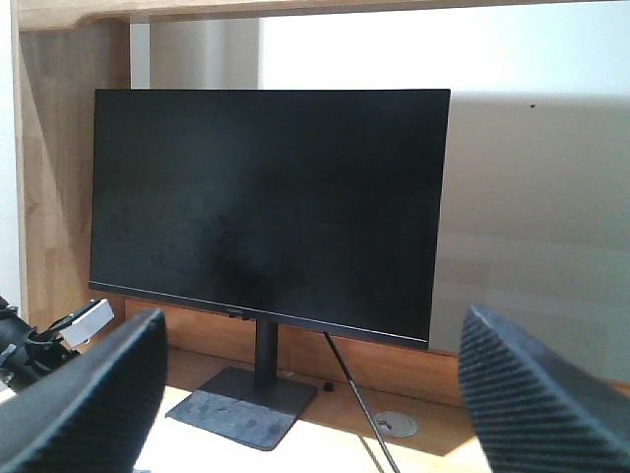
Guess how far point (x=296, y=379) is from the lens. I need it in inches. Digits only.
34
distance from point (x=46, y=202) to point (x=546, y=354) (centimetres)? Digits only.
85
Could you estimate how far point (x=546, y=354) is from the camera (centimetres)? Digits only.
9
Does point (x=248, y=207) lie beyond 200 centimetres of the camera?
nope
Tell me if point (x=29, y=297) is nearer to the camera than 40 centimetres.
nope
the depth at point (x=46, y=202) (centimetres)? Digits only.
79
